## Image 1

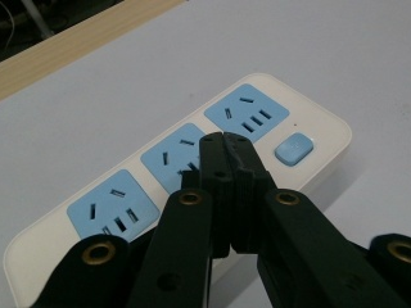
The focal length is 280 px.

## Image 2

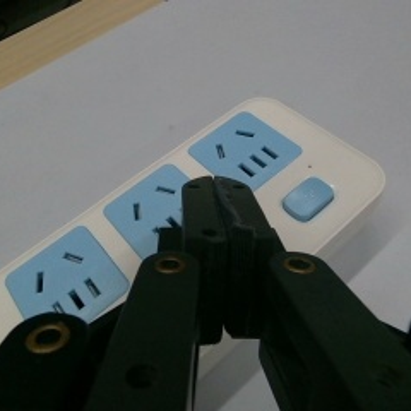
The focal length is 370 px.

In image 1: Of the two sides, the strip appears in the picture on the left.
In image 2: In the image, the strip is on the left.
